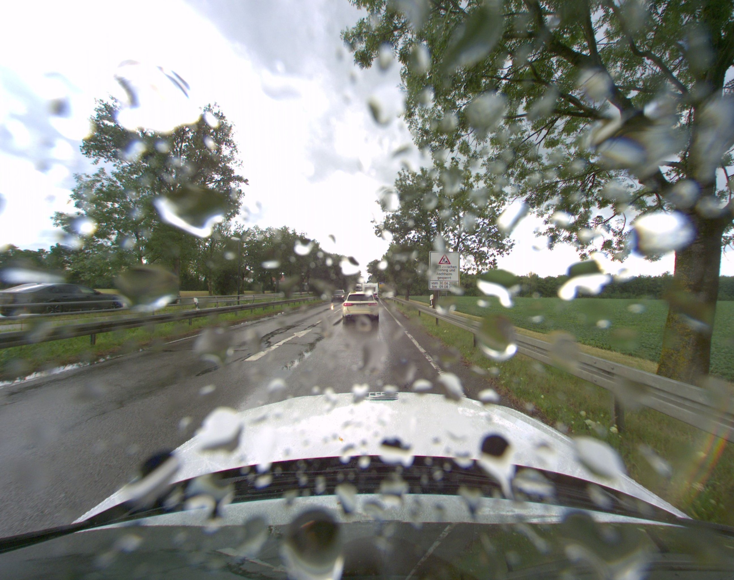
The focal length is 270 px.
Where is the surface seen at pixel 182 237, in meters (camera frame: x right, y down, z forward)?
(-19.85, -5.23, 28.72)

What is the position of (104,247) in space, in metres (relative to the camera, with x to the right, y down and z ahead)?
(-23.91, -3.56, 24.55)

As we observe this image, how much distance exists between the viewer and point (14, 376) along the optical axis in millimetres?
5107

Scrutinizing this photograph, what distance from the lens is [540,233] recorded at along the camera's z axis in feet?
31.5

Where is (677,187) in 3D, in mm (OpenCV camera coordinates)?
(5893, -1910, 5296)

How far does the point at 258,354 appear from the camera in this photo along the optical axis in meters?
6.60

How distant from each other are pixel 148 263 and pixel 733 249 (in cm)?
4026

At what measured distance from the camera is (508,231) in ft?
80.8

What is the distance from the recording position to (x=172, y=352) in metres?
6.84

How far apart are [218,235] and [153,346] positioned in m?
39.8

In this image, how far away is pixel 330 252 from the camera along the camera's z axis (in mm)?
63696

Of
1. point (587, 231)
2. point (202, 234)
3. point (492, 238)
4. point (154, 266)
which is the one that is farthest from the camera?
point (202, 234)

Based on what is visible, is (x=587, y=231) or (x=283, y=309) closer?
(x=587, y=231)

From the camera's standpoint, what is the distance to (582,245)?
10829mm

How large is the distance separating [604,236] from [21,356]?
54.9 ft

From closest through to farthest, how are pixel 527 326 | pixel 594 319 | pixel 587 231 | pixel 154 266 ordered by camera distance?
pixel 587 231, pixel 527 326, pixel 594 319, pixel 154 266

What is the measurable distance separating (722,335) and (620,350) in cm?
1035

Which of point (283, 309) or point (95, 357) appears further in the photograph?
point (283, 309)

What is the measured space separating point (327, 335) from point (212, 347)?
3383 mm

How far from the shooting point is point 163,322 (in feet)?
31.4

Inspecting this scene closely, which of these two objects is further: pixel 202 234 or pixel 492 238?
pixel 202 234

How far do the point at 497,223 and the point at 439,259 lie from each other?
576cm

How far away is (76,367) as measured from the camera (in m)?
5.76
